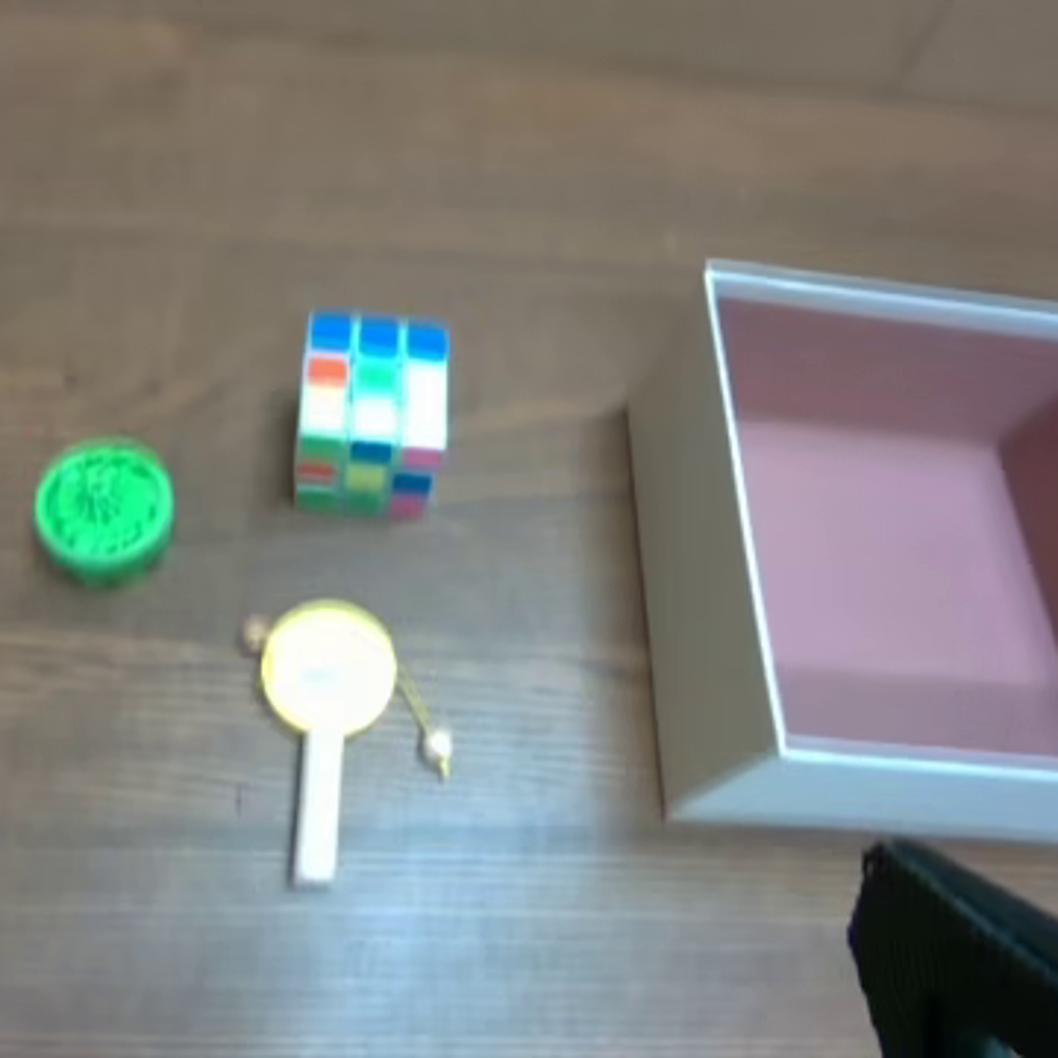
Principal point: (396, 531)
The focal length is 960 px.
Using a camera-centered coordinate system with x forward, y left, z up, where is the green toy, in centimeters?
36.6, 11.0, 1.4
